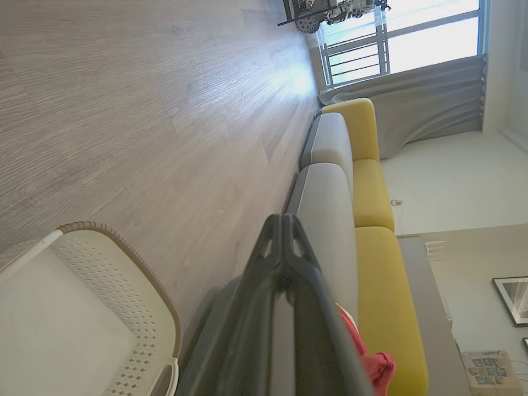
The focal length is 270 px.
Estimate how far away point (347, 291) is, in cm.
113.9
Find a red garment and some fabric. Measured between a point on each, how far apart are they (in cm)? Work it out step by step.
Red garment: at (378, 363), depth ≈ 60.6 cm
Fabric: at (427, 98), depth ≈ 345.1 cm
Gap in the image plane ≈ 224.2 cm
Depth gap = 345.1 - 60.6 = 284.5 cm
Total distance = √(gap in the image plane² + depth gap²) = √(224.2² + 284.5²) = 362.2 cm
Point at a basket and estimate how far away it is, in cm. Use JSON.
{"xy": [60, 320], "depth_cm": 38.0}
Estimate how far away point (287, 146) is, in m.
1.87
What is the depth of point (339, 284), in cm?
103.7
